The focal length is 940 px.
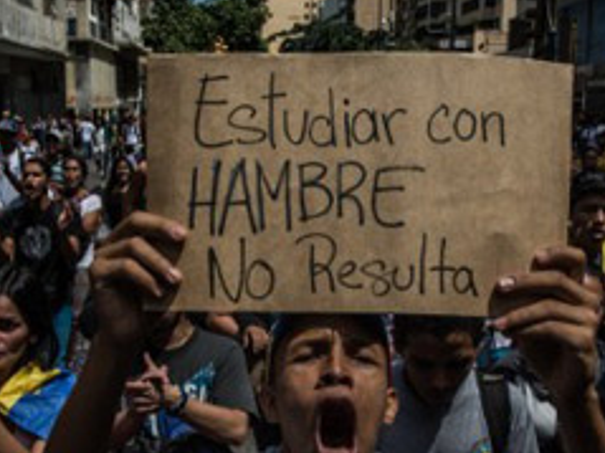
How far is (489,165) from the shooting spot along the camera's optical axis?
1540 millimetres

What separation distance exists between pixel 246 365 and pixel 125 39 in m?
61.8

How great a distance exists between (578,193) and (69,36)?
43.6m

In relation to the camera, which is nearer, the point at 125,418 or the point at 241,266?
the point at 241,266

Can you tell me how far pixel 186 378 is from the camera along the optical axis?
3493mm

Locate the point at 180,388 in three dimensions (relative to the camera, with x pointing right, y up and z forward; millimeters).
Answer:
(-453, -604, 3453)

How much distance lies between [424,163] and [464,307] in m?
0.24

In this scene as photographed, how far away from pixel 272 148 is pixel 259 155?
0.9 inches

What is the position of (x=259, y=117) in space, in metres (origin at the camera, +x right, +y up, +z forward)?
(-0.07, 0.17, 1.56)

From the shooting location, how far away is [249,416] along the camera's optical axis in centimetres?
345

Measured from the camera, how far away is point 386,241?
1.55m

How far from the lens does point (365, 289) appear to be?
155cm

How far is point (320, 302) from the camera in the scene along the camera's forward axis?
1.55m

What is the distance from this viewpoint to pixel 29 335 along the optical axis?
332cm

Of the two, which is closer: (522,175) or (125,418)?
(522,175)

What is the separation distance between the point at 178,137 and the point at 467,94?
472 millimetres

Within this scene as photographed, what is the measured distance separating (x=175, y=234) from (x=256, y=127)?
8.7 inches

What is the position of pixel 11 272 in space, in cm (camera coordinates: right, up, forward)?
(-107, -17, 345)

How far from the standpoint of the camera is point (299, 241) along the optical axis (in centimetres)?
156

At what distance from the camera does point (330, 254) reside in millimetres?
1564

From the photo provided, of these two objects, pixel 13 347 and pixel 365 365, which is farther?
pixel 13 347
